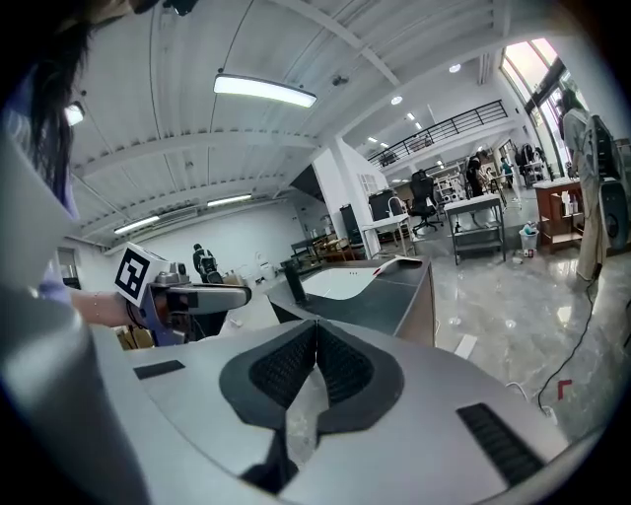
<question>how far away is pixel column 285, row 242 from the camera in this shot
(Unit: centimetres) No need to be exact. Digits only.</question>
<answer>552</answer>
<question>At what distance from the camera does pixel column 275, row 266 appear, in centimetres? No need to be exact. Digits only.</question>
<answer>523</answer>
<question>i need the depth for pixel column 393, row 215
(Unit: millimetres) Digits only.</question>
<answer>2538</answer>
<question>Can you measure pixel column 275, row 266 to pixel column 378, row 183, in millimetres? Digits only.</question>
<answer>4674</answer>
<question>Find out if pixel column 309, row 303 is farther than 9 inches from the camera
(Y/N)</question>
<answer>Y.</answer>
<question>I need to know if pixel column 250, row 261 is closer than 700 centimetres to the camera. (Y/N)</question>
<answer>Y.</answer>
